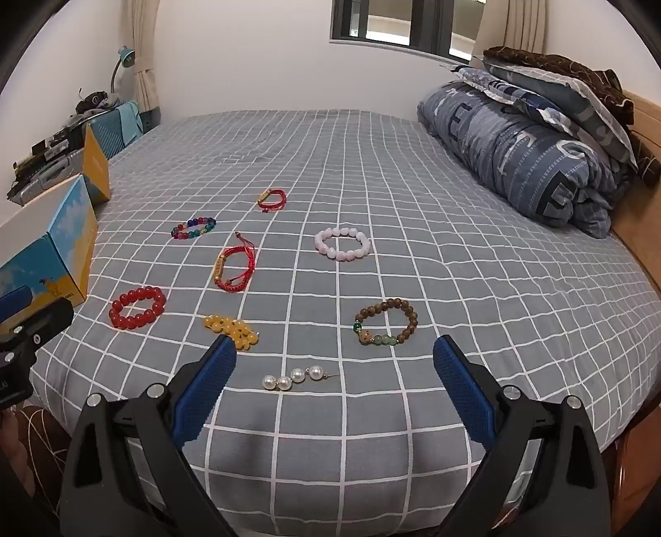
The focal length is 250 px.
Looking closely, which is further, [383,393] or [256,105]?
[256,105]

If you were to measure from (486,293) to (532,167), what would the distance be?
39.8 cm

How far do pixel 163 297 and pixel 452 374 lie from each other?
28.6 cm

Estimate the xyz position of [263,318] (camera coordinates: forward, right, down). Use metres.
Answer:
(0.236, -0.071, 0.047)

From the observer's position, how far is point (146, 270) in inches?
10.53

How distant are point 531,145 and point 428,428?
632 millimetres

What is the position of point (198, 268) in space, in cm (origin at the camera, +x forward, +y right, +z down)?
(27.8, -16.9, -0.1)

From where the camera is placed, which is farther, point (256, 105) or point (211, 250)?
point (256, 105)

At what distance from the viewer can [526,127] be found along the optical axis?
1.458 feet

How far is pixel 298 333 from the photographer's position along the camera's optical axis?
0.749ft

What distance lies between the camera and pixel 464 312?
26.0 cm

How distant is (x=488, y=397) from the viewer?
0.064m

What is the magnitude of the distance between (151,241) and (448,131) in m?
0.958

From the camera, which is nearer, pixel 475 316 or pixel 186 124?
pixel 475 316

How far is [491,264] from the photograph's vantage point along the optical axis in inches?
12.81

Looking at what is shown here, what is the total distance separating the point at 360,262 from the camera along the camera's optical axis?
312 mm

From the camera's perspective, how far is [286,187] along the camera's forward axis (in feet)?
1.598
